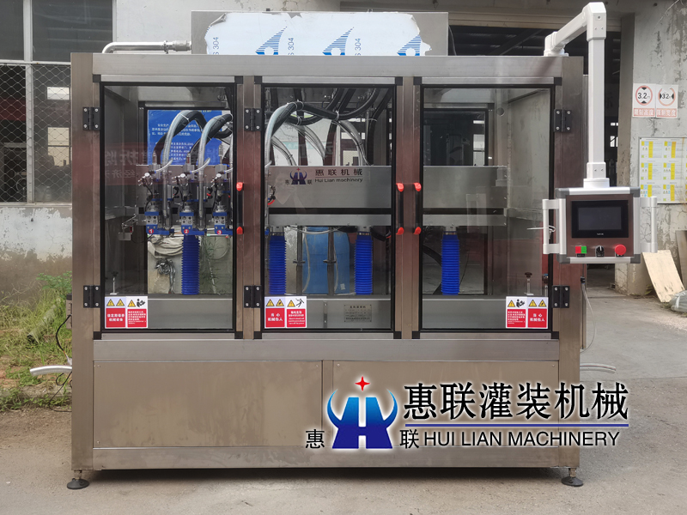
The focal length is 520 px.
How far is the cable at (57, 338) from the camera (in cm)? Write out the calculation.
Edges: (67, 314), (68, 365)
Physical span ≈ 21.0 cm
Apparent span = sqrt((68 - 67)^2 + (365 - 314)^2) = 51 px
Distance = focal length * physical span / apparent span = 520 * 21.0 / 51 = 214.1 cm
